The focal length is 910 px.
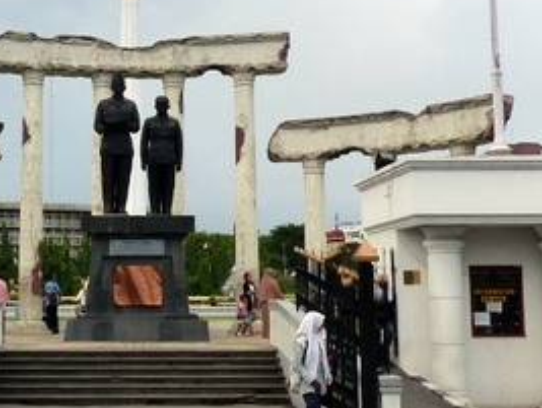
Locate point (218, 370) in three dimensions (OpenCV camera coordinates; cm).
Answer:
(-95, 291, 1606)

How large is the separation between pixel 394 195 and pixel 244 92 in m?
11.5

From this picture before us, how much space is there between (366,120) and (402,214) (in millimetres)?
12005

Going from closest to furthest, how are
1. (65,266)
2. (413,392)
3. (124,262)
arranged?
(413,392) < (124,262) < (65,266)

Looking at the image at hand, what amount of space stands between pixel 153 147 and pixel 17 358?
18.7 ft

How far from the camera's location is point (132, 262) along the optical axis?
18.2 m

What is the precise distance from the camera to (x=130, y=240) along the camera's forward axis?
59.7 feet

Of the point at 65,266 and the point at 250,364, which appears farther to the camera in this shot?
the point at 65,266

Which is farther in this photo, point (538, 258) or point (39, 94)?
point (39, 94)

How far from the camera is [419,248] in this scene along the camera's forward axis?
54.7 ft

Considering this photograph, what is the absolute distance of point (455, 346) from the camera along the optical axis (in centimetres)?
1564

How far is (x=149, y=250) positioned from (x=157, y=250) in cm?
16

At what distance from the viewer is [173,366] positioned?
16.0m

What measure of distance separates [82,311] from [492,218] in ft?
26.5

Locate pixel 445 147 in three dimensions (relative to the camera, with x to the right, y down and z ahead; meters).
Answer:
(4.72, -1.59, 26.03)

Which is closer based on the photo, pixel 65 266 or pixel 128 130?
pixel 128 130

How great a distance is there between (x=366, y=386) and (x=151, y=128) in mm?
9763

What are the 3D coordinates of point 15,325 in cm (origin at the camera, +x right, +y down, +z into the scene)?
(-758, 364, 2636)

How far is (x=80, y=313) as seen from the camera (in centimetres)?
1823

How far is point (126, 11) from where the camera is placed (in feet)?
154

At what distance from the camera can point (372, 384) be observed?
11.3 metres

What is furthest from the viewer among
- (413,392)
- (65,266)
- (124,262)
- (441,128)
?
(65,266)

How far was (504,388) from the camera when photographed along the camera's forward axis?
53.7 feet
